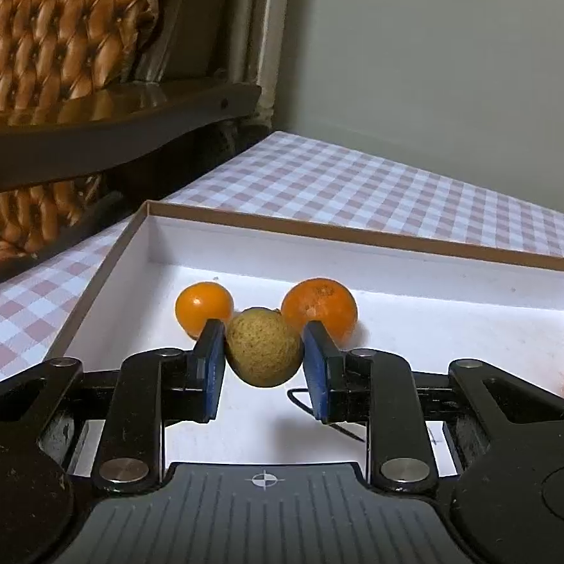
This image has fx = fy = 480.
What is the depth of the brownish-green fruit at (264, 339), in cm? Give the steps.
Actual span ≈ 2.4 cm
Endpoints: (264, 307), (264, 387)
Apparent span = 387 - 307 = 80 px
Distance from the camera = focal length × actual span / apparent span = 480 × 2.4 / 80 = 14.4 cm
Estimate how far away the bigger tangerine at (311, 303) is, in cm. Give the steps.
Actual span ≈ 4.1 cm
Endpoints: (285, 295), (357, 319)
Apparent span = √((357 - 285)² + (319 - 295)²) = 76 px
Distance from the camera = focal length × actual span / apparent span = 480 × 4.1 / 76 = 25.9 cm
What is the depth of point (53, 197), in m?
0.560
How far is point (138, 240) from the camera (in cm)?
28.8
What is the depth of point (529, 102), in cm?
52.7
